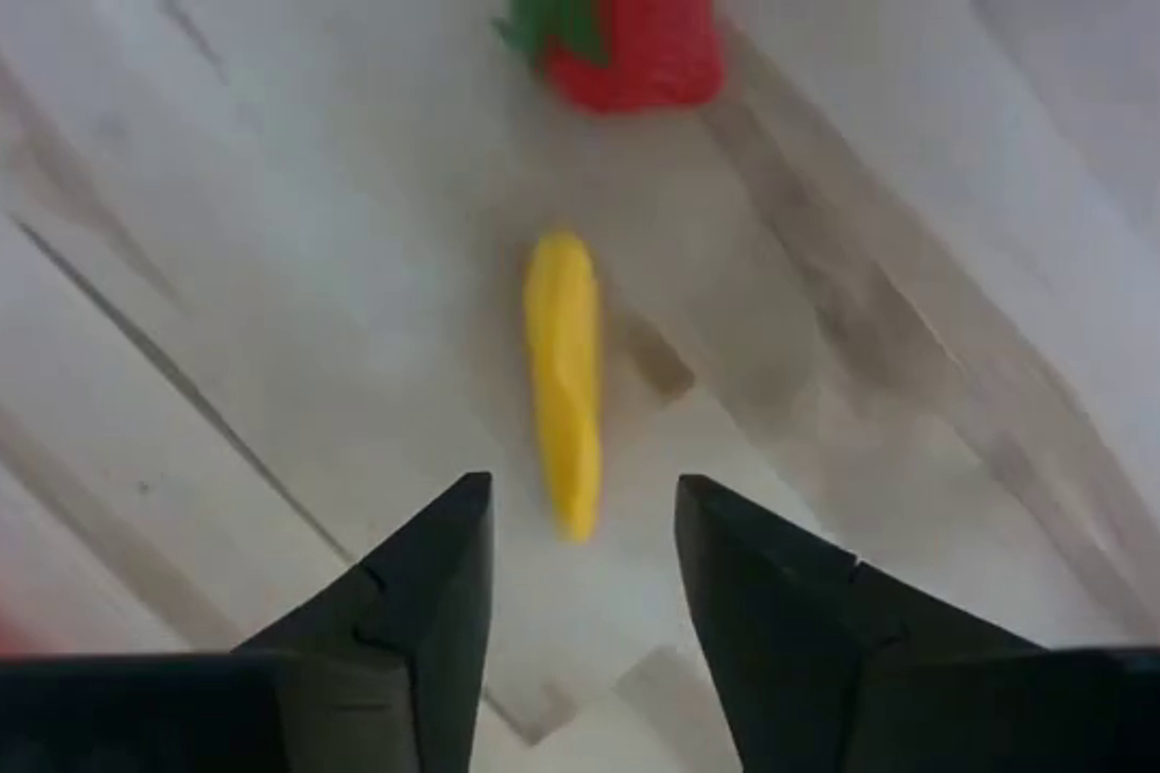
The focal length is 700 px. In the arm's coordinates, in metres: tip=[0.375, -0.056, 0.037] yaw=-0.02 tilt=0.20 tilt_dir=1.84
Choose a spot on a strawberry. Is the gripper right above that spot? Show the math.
Strawberry: pixel (621, 52)
Where the gripper would land: (594, 446)
Offset right in the picture ≈ 0.004 m
Offset up in the picture ≈ 0.072 m
Picture right, in the arm's axes = (cos(yaw), sin(yaw)) = (cos(-0.02), sin(-0.02)) = (1.000, -0.020)
Picture up, in the arm's axes = (-sin(yaw), cos(yaw)) = (0.020, 1.000)
Move = offset right × picture right + offset up × picture up = 0.004 × (1.000, -0.020) + 0.072 × (0.020, 1.000) = (0.005, 0.072) m
Goal = tip + move = (0.375, -0.056) + (0.005, 0.072) = (0.380, 0.016) m
Distance to move = √(0.005² + 0.072²) = 0.072 m
Lined up (within 0.02 m)? 0.072 ≥ 0.02, so no
